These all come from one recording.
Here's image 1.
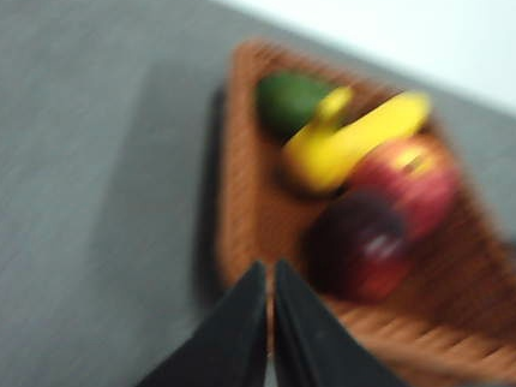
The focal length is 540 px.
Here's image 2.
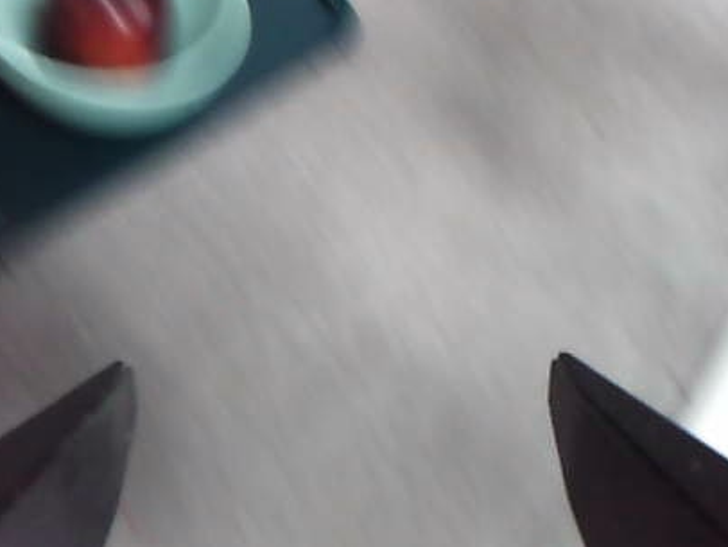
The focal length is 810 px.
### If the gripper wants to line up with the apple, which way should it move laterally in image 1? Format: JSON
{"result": "right"}

